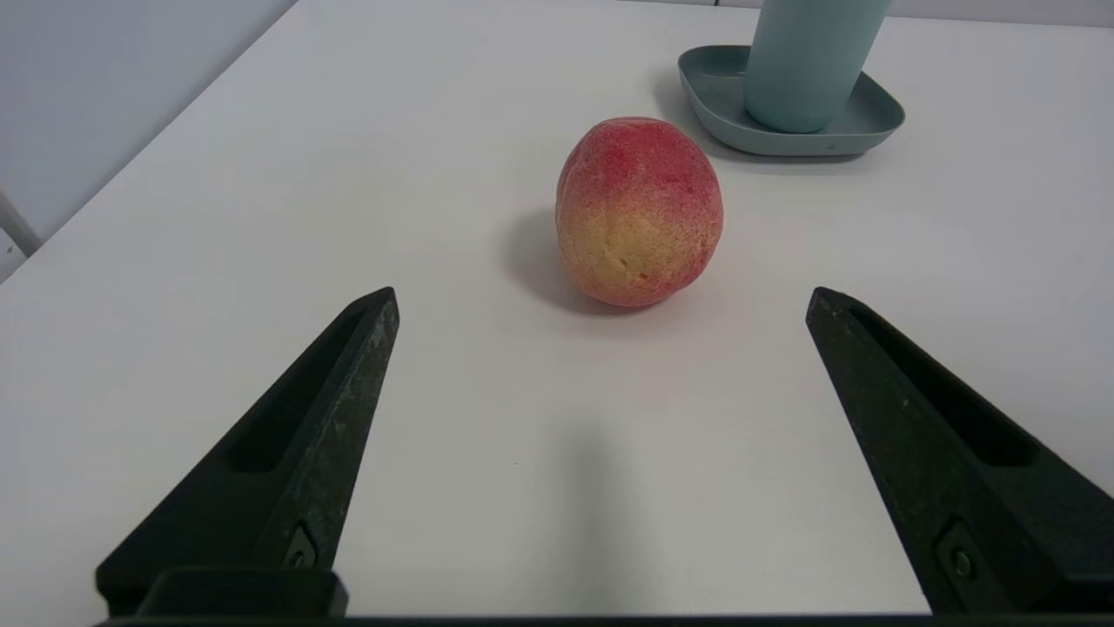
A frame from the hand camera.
in the photo, does the tall light blue-grey cup have to go down or up to get to the red-yellow fruit near (640, 203)? -> down
Thinking about the red-yellow fruit near (640, 203), would the tall light blue-grey cup need to go farther away from the camera or closer to the camera to end up in the same spot? -> closer
Which way, left or right, should the tall light blue-grey cup be dragged across the image to reach the red-yellow fruit near (640, 203)? -> left
